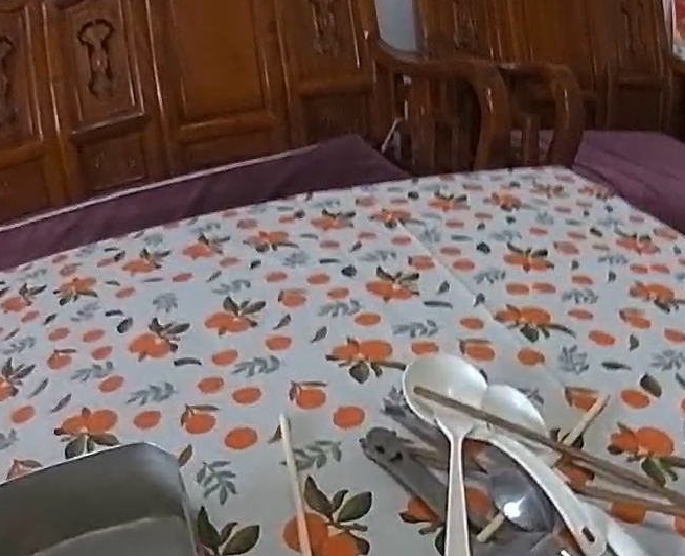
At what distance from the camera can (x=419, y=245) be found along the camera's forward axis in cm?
64.4

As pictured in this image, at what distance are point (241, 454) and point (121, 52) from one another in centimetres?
116.0

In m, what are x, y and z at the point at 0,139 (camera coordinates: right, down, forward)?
(-0.731, -0.344, 1.241)

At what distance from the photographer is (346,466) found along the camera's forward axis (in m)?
0.367

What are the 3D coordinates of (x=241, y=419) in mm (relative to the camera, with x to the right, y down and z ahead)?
(-68, 92, 416)

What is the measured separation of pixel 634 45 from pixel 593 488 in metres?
1.554

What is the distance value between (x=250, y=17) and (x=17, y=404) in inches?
43.39

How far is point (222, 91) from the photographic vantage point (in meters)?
1.349

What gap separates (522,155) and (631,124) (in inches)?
26.57

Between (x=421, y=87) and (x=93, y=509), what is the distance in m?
0.991

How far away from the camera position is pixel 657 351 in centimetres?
45.9

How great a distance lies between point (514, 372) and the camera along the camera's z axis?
0.441 m

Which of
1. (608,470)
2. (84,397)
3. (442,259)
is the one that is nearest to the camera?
(608,470)

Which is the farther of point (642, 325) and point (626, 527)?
point (642, 325)

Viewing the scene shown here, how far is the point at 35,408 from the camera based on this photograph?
1.479 feet

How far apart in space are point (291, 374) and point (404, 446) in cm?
11.3

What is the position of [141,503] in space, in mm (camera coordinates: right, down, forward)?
(-115, 120, 332)

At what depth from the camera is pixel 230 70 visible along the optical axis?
4.411ft

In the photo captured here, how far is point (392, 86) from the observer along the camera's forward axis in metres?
1.372

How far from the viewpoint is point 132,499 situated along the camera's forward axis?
330 millimetres

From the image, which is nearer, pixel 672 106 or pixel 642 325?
pixel 642 325

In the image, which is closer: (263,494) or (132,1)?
(263,494)

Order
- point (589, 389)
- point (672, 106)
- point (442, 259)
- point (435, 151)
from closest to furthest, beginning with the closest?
point (589, 389) → point (442, 259) → point (435, 151) → point (672, 106)
